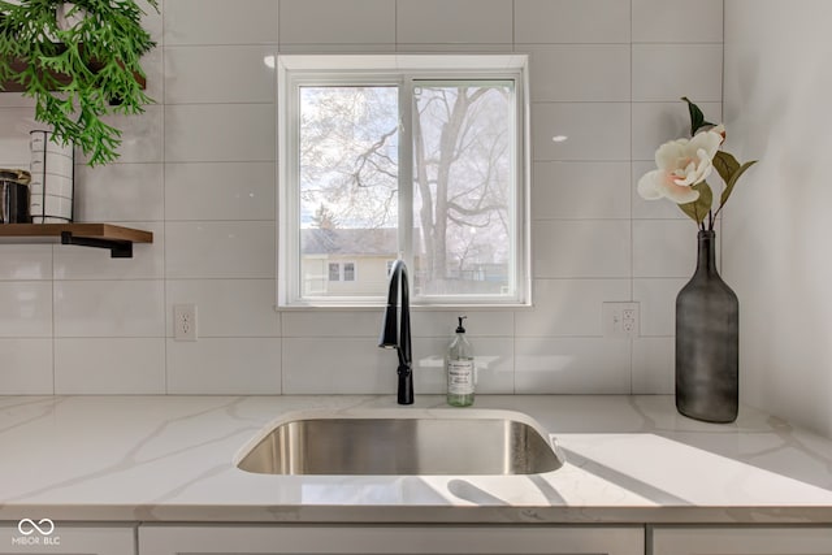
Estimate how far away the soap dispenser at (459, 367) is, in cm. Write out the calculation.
Edge pixels: (460, 315), (460, 407)
Physical span ~ 25.3 cm
Span in pixels = 407 - 315 = 92 px
Focal length ~ 420 px
Depth = focal length * physical span / span in pixels = 420 * 25.3 / 92 = 115.5 cm
